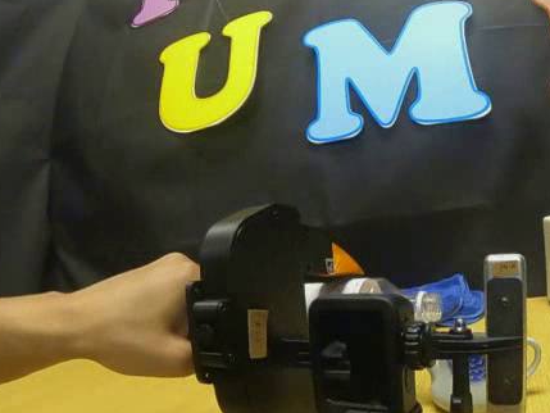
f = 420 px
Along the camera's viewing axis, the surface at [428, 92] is 69.2 centimetres out.
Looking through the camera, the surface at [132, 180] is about 94.6 centimetres away.
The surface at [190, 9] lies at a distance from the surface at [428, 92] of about 71.2 centimetres.
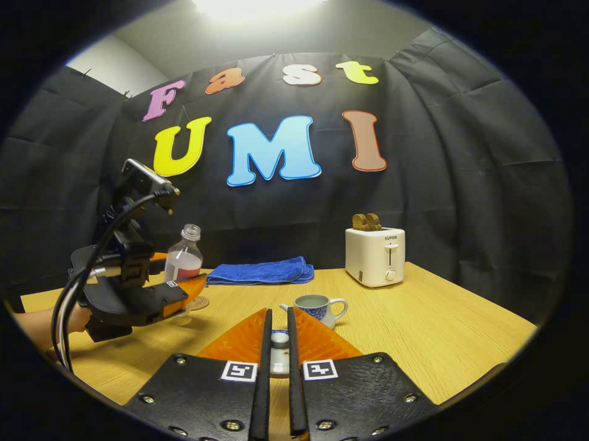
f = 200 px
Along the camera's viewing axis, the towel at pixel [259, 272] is 58.8 centimetres out.
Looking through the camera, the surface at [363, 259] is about 47.0 centimetres away.
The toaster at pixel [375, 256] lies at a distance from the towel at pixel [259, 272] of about 34.9 centimetres.
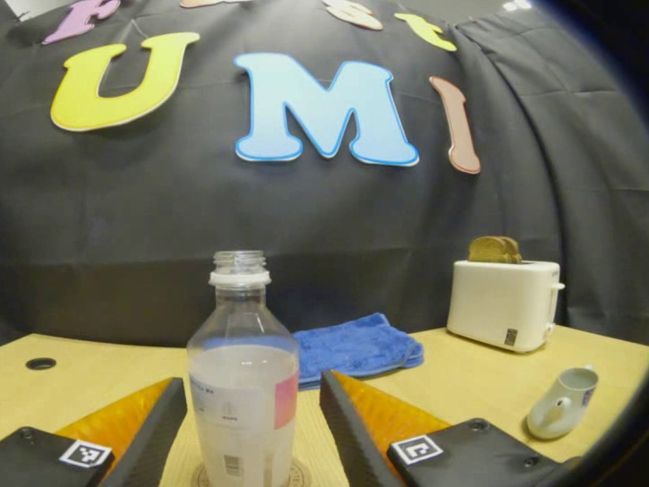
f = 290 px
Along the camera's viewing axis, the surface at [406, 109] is 59.7 centimetres out.
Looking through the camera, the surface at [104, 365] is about 31.6 centimetres away.
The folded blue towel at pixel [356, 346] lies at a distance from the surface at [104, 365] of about 41.4 centimetres.
